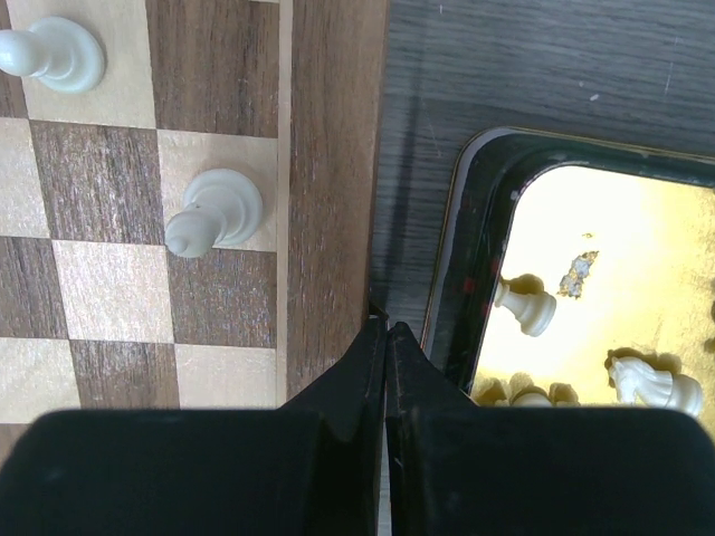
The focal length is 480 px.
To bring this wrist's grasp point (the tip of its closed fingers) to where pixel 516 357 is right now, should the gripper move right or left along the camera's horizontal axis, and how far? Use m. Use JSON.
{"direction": "right", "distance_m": 0.050}

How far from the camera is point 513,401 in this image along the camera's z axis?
17.9cm

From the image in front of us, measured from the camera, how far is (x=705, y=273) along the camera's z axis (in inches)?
6.31

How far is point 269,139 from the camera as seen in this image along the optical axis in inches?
4.47

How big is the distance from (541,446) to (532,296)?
0.139 metres

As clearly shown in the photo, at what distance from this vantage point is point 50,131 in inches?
4.53

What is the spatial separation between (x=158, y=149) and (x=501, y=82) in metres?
0.096

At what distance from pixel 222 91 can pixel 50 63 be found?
0.113 feet

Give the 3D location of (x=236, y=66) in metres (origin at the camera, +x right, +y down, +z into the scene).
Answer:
(-0.026, -0.044, 0.109)

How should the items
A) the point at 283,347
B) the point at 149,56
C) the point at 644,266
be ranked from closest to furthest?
the point at 149,56 < the point at 283,347 < the point at 644,266

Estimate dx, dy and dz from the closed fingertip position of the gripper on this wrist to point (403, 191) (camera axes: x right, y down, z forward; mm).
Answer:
(7, -44, 3)

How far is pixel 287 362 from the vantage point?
0.133 metres

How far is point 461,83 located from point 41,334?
0.136 meters

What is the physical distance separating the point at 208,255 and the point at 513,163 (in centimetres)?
9.2

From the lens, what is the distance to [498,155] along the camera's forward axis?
0.145 metres

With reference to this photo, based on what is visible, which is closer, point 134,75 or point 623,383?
point 134,75

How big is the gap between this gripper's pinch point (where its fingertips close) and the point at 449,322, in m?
0.024

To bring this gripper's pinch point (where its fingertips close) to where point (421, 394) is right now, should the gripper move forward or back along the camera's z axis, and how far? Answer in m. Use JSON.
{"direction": "back", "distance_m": 0.062}

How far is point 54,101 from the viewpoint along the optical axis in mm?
113

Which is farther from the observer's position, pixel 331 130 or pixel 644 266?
pixel 644 266

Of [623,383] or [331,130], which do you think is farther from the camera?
[623,383]

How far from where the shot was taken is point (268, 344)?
13.2 centimetres

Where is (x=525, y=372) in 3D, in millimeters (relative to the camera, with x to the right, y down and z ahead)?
(63, 39, 174)

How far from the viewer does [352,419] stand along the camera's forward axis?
0.241 feet

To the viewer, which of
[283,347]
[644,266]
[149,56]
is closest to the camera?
[149,56]

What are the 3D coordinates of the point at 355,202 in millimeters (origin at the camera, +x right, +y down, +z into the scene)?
(0, -16, 120)

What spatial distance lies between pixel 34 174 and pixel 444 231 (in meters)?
0.111
